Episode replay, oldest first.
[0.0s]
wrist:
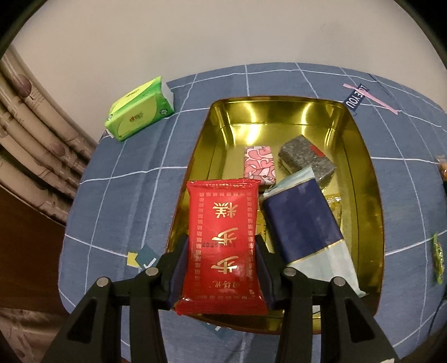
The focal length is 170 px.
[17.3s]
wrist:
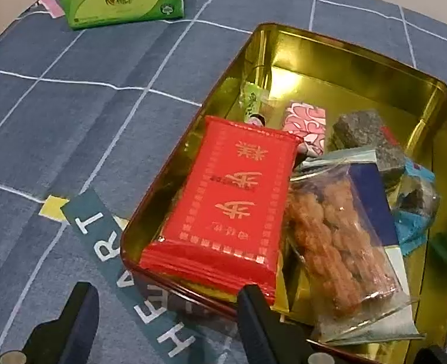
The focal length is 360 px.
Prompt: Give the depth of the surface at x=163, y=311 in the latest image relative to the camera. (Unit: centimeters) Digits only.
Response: 19.8

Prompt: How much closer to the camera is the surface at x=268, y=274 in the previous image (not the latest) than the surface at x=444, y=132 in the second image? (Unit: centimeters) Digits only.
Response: 17.8

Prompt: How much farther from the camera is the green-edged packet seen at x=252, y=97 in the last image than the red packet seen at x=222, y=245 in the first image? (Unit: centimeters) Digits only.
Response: 17.3

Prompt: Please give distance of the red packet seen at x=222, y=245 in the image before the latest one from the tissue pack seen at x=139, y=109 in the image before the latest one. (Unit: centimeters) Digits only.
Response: 28.3

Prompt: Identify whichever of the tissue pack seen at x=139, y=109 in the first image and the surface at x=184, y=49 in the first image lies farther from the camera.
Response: surface at x=184, y=49 in the first image

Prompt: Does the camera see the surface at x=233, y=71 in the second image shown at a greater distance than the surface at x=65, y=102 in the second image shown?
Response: no

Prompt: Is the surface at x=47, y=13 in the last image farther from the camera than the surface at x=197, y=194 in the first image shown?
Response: yes

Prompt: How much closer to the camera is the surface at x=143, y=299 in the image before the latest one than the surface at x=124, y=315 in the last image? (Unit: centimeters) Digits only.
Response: 13.8

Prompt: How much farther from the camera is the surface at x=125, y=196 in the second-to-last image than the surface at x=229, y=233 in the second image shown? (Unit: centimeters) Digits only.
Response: 6.8

